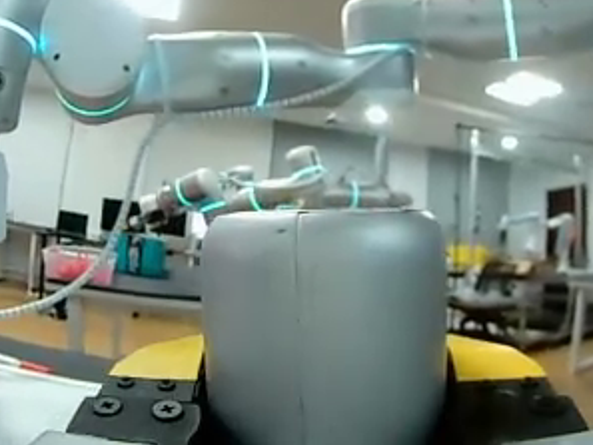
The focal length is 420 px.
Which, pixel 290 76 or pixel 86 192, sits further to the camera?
pixel 86 192

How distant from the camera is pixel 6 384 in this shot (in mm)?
343

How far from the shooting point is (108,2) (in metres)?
0.317

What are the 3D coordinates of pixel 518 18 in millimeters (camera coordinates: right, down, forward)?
(278, -250, 433)

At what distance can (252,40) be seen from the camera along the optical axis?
463 mm

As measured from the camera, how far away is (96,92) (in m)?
0.339

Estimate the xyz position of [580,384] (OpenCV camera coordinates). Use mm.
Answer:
(1910, 1219, 2318)

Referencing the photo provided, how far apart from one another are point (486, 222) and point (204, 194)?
4333mm

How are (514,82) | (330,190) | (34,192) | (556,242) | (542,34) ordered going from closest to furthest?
(542,34) < (330,190) < (514,82) < (34,192) < (556,242)

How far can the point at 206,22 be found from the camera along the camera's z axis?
124.09 inches

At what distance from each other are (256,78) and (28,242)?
15.991 ft

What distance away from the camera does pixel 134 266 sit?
1.588 meters

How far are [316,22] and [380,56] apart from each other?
9.382ft

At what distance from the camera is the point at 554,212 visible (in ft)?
16.475

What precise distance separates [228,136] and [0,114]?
4731 millimetres

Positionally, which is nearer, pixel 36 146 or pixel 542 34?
pixel 542 34

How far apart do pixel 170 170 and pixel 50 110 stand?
1.631 metres

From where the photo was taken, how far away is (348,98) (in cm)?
54.0

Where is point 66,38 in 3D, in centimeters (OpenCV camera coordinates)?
(-20.6, -15.1, 30.6)

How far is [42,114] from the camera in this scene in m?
4.152

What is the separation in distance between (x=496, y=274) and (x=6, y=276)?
503.1cm

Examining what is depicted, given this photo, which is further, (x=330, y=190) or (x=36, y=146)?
(x=36, y=146)

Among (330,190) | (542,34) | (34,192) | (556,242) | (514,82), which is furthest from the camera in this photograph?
(556,242)
